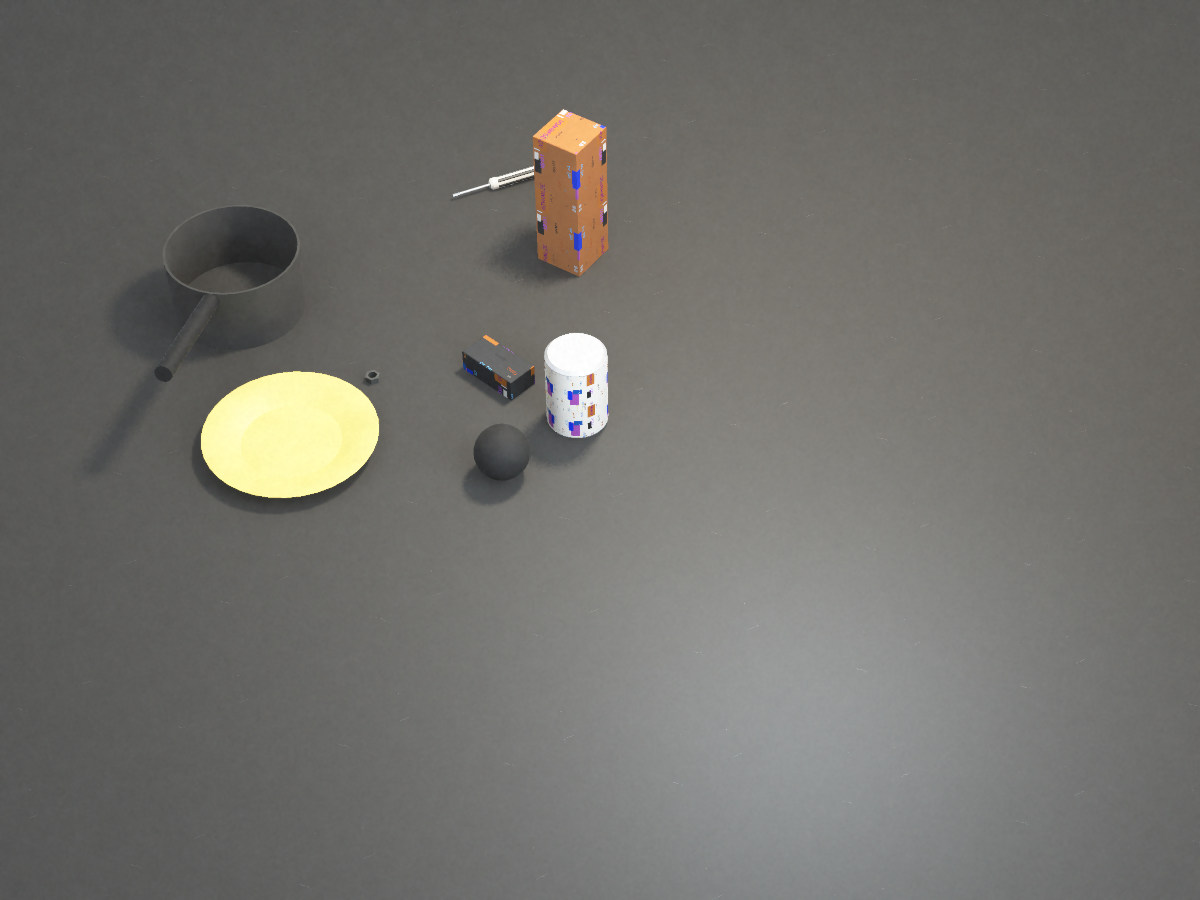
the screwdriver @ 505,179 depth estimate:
3.15 m.
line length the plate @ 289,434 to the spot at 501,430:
0.27 m.
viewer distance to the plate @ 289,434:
2.84 m.
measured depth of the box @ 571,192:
2.94 m.
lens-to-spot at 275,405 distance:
2.87 m.
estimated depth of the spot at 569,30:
3.41 m.
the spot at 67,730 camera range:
2.54 m.
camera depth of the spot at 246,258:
3.06 m.
